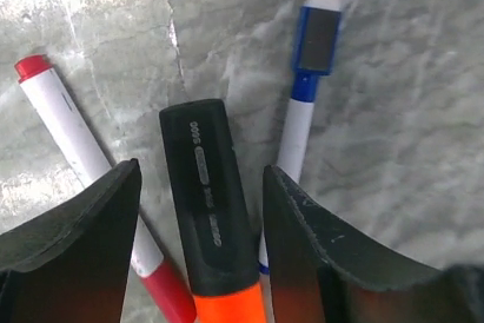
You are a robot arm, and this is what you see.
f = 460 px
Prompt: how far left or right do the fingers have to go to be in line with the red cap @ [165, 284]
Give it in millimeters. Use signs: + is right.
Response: -16

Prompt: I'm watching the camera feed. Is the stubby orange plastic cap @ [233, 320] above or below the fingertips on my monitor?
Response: below

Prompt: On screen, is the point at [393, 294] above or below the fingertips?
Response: below

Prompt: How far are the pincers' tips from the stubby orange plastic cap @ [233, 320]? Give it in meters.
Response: 0.067

